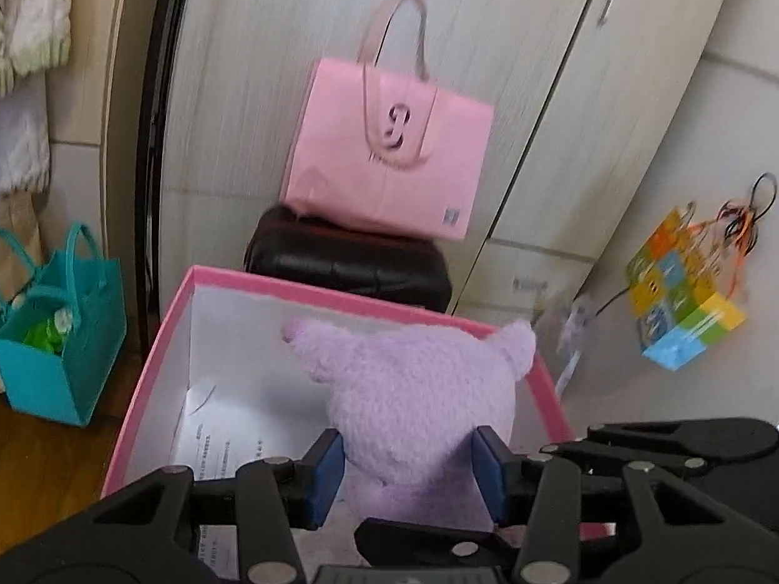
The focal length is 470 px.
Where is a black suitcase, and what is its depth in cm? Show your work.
Location: (351, 264)
Opposite edges: (253, 235), (448, 276)
Span in pixels = √((448 - 253)² + (276 - 235)²) = 199 px
True span ≈ 34.3 cm
Depth = focal length × true span / span in pixels = 470 × 34.3 / 199 = 81.0 cm
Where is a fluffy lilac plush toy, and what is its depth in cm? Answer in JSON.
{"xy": [419, 395], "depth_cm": 15.1}
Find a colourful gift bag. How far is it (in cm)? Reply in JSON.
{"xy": [681, 296], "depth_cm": 74.1}
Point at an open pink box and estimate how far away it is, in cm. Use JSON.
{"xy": [170, 345], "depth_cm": 19.9}
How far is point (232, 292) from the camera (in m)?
0.235
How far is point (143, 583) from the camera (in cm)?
5.3
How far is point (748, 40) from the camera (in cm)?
66.9
